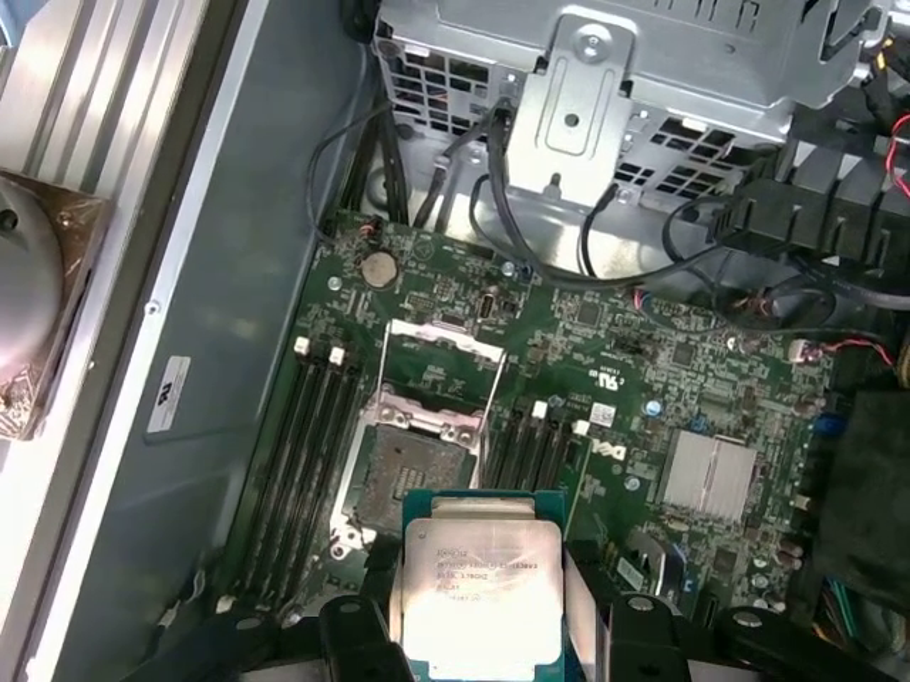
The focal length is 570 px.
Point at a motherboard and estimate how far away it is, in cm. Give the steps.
Pixel: (437, 368)
Edges: (272, 398), (801, 548)
Size in the image = √((801 − 272)² + (548 − 398)²) = 550 px
Actual size ≈ 30.7 cm
Depth = focal length × actual size / size in the image = 570 × 30.7 / 550 = 31.8 cm
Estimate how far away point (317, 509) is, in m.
0.317
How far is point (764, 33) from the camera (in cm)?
24.9
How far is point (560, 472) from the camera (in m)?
0.311
